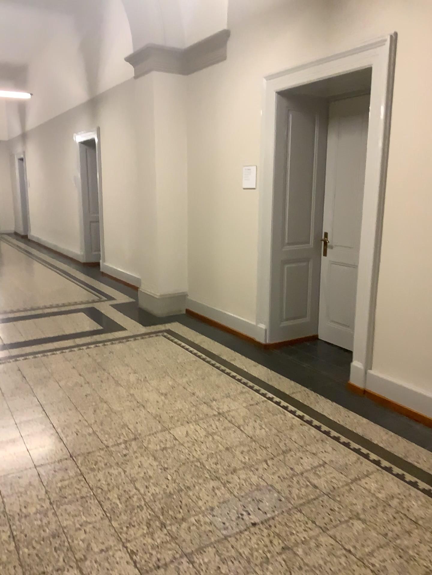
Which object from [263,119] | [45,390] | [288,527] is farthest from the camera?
[263,119]

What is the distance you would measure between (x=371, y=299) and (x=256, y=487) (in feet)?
5.42

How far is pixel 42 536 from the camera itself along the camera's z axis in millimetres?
2096

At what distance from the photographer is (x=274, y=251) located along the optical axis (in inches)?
176

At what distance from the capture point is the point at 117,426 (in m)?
3.05

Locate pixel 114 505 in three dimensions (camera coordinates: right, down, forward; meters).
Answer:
(-0.48, 1.08, 2.30)

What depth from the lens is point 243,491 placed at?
2418 mm

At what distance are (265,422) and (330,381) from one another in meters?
0.86

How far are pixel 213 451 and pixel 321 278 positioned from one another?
8.05 feet

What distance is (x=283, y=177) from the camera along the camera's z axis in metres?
4.42

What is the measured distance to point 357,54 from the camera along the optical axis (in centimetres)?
333

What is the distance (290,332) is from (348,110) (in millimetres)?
2135

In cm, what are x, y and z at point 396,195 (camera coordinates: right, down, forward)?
(121, -58, 322)

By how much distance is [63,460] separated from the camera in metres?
2.66

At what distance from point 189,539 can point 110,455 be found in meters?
0.80

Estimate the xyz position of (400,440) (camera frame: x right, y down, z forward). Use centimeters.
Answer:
(113, 97, 291)

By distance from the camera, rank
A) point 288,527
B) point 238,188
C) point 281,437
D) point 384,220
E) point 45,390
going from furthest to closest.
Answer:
point 238,188
point 45,390
point 384,220
point 281,437
point 288,527

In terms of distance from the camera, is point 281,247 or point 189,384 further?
point 281,247

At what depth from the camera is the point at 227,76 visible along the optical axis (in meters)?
4.89

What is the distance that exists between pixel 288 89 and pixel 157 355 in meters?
2.61

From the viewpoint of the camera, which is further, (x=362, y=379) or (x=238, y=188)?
(x=238, y=188)

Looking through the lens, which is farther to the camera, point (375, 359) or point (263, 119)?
point (263, 119)

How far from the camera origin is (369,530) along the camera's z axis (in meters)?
2.15
